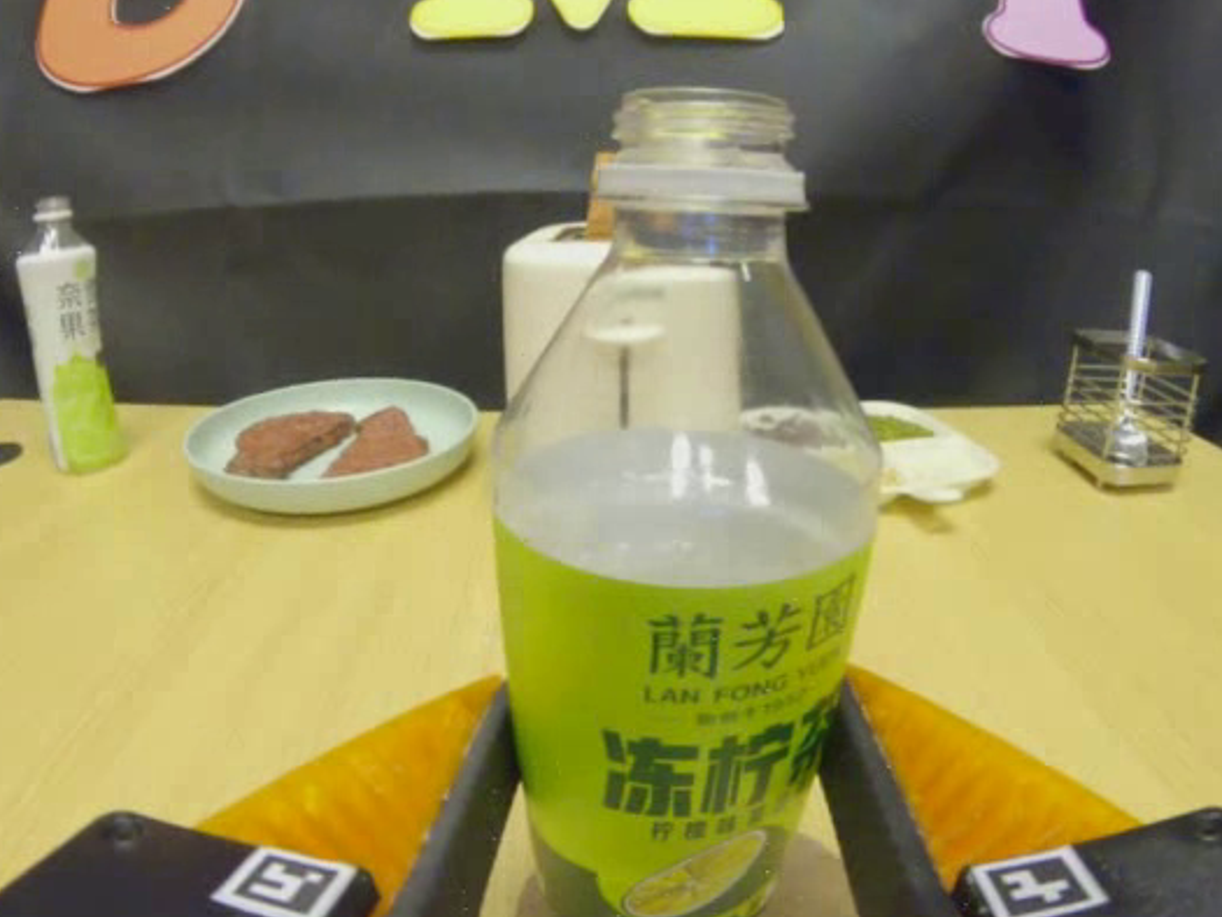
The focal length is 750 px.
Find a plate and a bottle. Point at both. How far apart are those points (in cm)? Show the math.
Plate: pixel (443, 413), depth ≈ 52.9 cm
Bottle: pixel (683, 448), depth ≈ 10.6 cm
Offset across the image ≈ 15.9 cm
Depth offset = 52.9 − 10.6 = 42.3 cm
Straight-line distance = √(offset across the image² + depth offset²) = √(15.9² + 42.3²) = 45.2 cm
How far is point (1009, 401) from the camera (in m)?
0.706
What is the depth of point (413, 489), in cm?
41.8
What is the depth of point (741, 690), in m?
0.106
